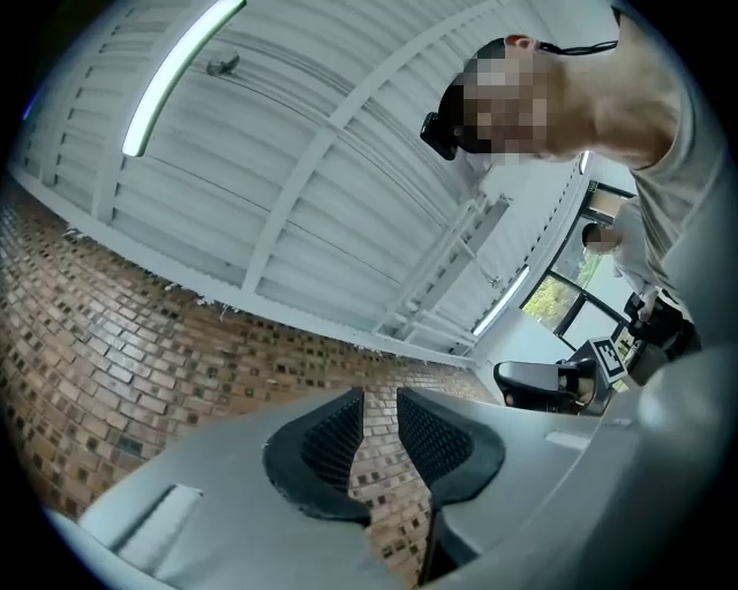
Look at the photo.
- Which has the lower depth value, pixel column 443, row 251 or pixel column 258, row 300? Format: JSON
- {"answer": "pixel column 258, row 300"}
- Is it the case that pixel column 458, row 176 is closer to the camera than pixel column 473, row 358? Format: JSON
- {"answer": true}
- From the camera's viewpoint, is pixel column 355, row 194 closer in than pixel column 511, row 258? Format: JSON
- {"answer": true}
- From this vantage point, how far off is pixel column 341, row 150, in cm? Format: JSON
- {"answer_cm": 102}
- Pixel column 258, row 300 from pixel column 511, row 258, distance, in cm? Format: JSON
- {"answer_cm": 296}
